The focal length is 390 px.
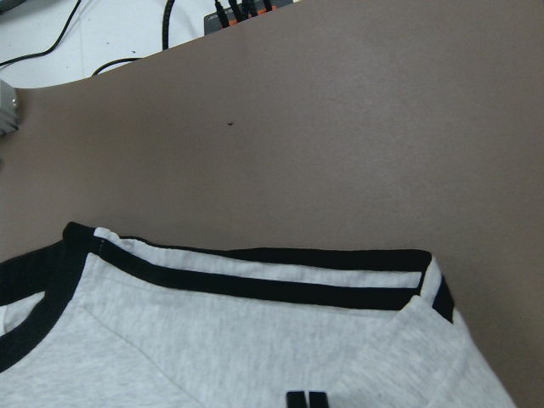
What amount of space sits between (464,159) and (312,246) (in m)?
0.101

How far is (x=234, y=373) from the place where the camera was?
0.212 meters

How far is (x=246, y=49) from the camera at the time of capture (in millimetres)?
282

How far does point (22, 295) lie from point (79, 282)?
45 mm

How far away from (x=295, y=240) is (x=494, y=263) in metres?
0.107

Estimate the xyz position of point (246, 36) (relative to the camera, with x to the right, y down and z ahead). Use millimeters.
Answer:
(-20, -121, 286)

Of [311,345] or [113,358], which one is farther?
[113,358]

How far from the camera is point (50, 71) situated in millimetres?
462

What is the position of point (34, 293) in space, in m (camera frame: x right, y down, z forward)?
(-0.154, 0.059, 0.254)

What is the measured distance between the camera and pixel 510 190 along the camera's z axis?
21.6 centimetres

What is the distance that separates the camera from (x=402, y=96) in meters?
0.247

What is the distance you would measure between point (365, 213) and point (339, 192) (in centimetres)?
2.0

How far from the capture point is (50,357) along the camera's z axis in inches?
9.36

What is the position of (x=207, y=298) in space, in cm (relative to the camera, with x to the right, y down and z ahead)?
(-3.8, 5.6, 22.7)

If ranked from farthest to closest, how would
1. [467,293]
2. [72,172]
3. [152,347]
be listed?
[72,172] > [152,347] > [467,293]

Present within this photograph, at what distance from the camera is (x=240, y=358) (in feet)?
0.702

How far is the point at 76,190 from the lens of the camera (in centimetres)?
27.5

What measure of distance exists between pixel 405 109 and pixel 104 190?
0.673 ft

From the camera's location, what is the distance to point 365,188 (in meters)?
0.233

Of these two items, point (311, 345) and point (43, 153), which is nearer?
point (311, 345)

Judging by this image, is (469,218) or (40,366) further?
(40,366)

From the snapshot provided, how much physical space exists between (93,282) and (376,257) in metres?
0.172

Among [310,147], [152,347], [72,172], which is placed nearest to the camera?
[152,347]
